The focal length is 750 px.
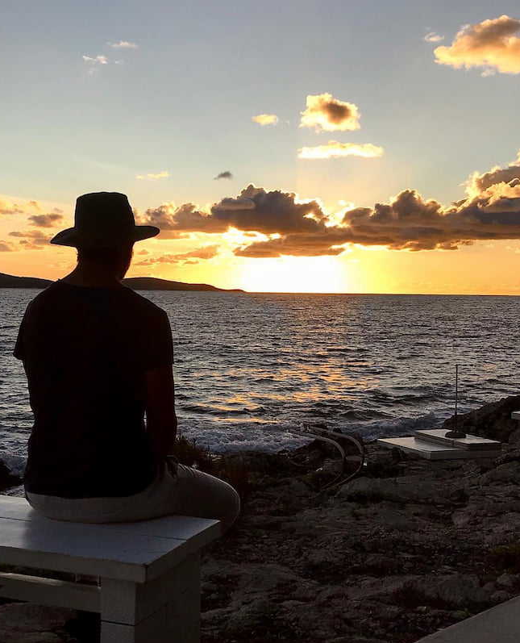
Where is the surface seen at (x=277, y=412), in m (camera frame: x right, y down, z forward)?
(0.50, 2.59, 21.35)

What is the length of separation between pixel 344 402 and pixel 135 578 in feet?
68.0

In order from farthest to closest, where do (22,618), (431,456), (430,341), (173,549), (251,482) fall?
1. (430,341)
2. (431,456)
3. (251,482)
4. (22,618)
5. (173,549)

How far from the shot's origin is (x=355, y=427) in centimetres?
1836

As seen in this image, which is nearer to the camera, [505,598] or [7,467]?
[505,598]

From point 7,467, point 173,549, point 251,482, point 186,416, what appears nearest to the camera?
point 173,549

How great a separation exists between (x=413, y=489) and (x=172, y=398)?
5.15 meters

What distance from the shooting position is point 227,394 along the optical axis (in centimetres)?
2589

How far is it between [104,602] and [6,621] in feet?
4.07

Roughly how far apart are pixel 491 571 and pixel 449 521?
162cm

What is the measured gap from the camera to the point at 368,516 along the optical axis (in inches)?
257

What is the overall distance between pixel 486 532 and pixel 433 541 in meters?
0.51

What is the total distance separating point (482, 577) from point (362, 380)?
26.0 metres

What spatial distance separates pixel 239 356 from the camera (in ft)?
144

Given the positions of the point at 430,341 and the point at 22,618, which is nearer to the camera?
the point at 22,618

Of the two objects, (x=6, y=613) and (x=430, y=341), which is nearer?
(x=6, y=613)

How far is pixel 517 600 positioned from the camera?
3.53 meters

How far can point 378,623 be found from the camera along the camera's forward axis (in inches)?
155

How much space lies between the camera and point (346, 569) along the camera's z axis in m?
5.03

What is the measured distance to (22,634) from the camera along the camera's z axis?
11.4ft

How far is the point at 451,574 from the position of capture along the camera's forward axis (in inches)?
187

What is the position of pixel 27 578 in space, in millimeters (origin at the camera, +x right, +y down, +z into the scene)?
(-973, 1078, 3111)

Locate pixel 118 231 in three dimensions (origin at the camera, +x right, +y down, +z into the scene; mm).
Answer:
(-607, -382, 3191)
